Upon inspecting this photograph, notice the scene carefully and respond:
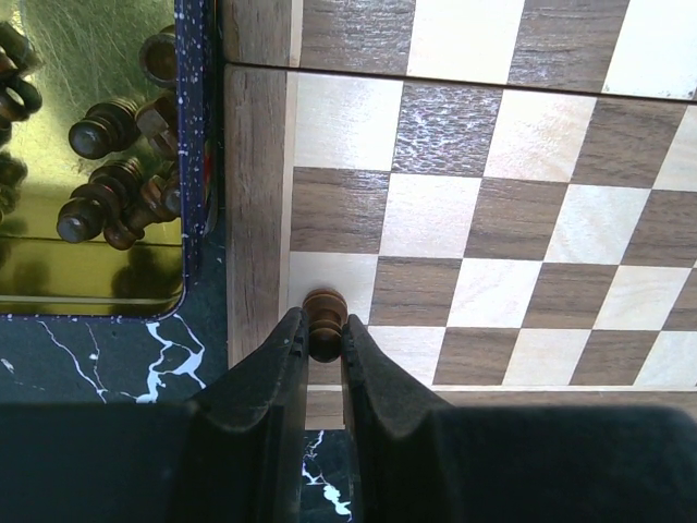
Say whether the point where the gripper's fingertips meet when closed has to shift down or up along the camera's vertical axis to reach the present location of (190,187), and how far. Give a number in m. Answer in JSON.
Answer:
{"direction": "up", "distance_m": 0.038}

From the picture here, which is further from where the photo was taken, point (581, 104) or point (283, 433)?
point (581, 104)

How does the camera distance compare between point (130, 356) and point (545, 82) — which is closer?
point (545, 82)

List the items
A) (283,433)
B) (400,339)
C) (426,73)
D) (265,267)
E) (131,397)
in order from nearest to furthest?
(283,433) < (426,73) < (265,267) < (400,339) < (131,397)

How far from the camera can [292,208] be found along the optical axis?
152 mm

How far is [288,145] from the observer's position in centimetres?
14.3

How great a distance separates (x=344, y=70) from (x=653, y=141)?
104 mm

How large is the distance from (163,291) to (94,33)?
0.266 feet

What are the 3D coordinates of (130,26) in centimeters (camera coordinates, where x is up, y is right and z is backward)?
(7.1, -6.6, -14.0)

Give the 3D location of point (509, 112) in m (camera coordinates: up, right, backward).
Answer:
(0.046, 0.049, -0.146)

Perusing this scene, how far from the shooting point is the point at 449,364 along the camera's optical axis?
0.630 feet

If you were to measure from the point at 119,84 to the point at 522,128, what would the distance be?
128 mm

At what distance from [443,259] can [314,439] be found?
12.6cm

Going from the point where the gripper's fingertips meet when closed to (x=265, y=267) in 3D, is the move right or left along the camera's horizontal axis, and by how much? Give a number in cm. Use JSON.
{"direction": "left", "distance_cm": 2.1}

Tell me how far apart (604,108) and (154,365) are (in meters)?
0.199

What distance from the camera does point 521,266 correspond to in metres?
0.173

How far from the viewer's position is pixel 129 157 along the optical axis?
156 mm

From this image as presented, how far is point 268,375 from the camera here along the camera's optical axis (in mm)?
90

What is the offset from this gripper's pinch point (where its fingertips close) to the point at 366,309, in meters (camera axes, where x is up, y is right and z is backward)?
(0.001, 0.014, -0.025)

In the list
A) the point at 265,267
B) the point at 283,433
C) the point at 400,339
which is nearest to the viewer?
the point at 283,433

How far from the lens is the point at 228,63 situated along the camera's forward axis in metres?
0.131

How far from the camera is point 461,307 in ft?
0.588

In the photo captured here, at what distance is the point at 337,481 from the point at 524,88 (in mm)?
213

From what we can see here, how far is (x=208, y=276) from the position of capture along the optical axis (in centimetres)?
18.9

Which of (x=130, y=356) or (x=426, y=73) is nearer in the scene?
(x=426, y=73)

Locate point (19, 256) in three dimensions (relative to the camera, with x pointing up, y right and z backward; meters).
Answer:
(0.002, -0.110, -0.151)

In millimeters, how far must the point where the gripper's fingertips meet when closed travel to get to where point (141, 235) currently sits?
69
